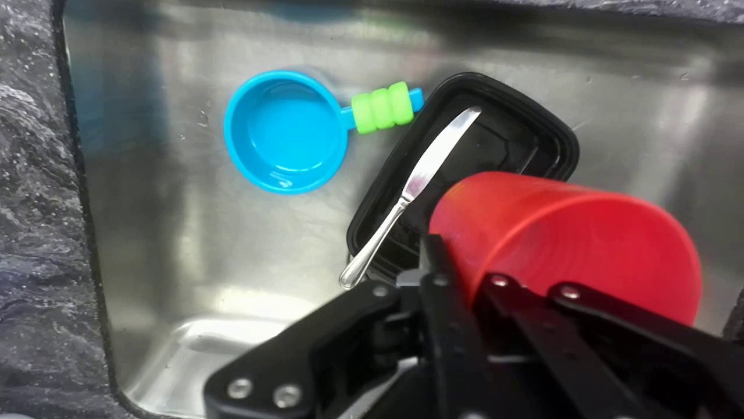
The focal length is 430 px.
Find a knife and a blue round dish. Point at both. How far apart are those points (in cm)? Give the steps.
Knife: pixel (435, 157), depth: about 43.9 cm
Blue round dish: pixel (284, 131), depth: about 43.5 cm
Difference across the image: about 15.7 cm
Depth difference = 43.9 - 43.5 = 0.4 cm
Straight-line distance = sqrt(difference across the image^2 + depth difference^2) = sqrt(15.7^2 + 0.4^2) = 15.7 cm
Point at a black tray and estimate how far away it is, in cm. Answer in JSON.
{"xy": [511, 128], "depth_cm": 42.0}
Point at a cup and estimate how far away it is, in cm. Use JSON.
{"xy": [580, 233], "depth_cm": 17.8}
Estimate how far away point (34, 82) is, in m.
0.30
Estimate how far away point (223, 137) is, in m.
0.45
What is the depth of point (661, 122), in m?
0.42
